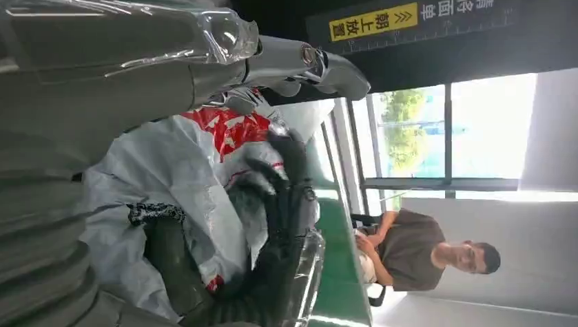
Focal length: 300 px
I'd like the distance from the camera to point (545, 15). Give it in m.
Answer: Roughly 0.268 m from the viewpoint.
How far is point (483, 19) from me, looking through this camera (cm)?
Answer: It's about 28.7 cm away.
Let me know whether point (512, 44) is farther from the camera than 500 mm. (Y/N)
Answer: N
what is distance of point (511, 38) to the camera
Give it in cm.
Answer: Point (511, 38) sits about 28.5 cm away.
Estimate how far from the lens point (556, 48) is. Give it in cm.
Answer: About 27.5 cm.
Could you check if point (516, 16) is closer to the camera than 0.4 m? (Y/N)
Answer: Y
